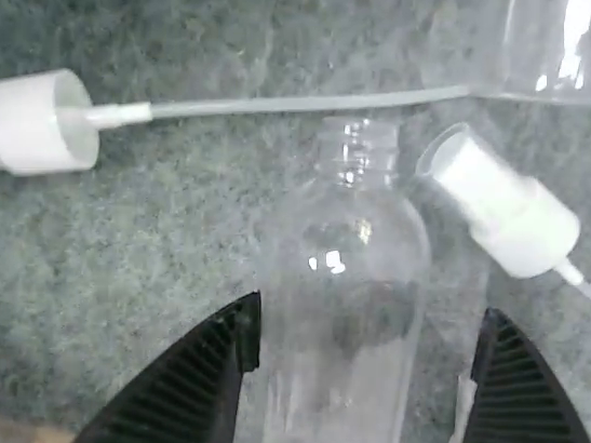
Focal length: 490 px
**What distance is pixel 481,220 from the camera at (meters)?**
0.131 meters

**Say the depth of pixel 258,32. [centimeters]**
12.7 centimeters

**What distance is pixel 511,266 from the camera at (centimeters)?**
13.5 centimeters

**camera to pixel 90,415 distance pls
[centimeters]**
15.5 centimeters

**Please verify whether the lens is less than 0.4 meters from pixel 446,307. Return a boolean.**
true

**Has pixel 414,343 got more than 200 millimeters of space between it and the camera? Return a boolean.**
false

